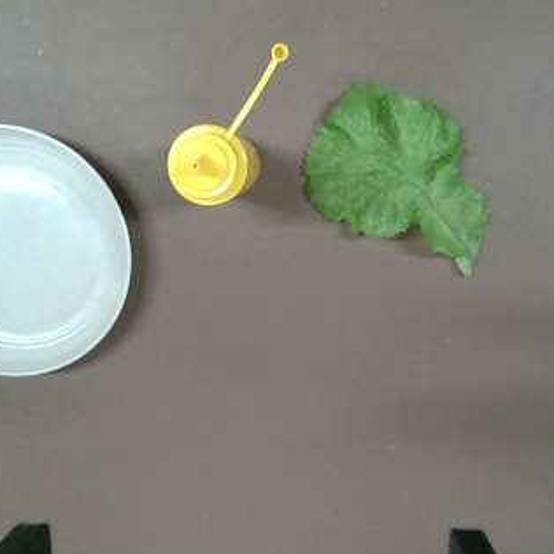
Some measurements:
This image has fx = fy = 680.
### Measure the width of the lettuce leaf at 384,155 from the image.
around 0.145 meters

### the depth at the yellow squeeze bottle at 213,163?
around 0.389 meters

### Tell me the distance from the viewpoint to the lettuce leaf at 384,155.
around 0.523 meters

